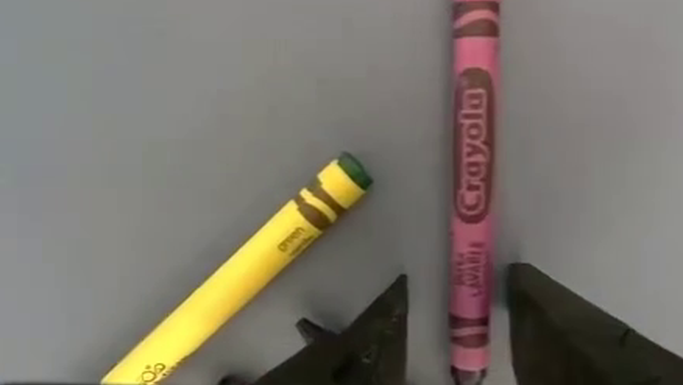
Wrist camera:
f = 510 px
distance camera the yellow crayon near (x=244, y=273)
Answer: Close to 99 mm.
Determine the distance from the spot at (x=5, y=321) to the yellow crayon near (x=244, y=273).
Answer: Close to 53 mm.
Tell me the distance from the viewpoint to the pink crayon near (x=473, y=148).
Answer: Depth: 95 mm.
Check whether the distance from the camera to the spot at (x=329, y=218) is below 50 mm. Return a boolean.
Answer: false
